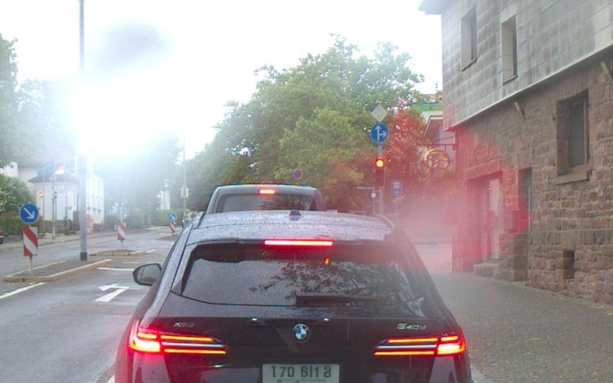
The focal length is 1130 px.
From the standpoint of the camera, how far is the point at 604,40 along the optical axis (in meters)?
16.1

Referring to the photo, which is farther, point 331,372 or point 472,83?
point 472,83

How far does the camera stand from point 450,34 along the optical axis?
26.7 meters

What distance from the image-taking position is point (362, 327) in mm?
5328

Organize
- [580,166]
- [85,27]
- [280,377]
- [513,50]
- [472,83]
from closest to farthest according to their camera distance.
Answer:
1. [280,377]
2. [580,166]
3. [513,50]
4. [472,83]
5. [85,27]

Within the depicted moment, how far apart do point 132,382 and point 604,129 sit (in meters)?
12.9

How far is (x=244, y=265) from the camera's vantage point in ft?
17.4

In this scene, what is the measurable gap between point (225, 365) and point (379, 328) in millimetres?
744

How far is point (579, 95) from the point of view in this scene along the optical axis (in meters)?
18.3

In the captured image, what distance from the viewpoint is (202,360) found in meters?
5.27

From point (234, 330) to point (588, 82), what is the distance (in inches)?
526

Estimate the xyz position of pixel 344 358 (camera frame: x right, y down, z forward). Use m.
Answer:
(0.18, 0.74, 5.27)

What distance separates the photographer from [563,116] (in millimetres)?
19169

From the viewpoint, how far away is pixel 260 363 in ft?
16.4

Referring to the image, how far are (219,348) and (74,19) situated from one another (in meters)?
27.5

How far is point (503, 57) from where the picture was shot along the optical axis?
71.0 ft

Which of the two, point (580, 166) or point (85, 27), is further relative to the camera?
point (85, 27)

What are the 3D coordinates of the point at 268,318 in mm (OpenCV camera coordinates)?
(-179, 562, 5268)

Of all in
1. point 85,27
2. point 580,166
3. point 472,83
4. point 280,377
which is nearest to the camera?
point 280,377

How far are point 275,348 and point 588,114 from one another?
13.9 m

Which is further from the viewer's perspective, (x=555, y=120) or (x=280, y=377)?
(x=555, y=120)

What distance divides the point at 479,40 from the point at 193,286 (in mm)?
19024

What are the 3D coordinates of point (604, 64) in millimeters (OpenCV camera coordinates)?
(4347, -1753, 16566)
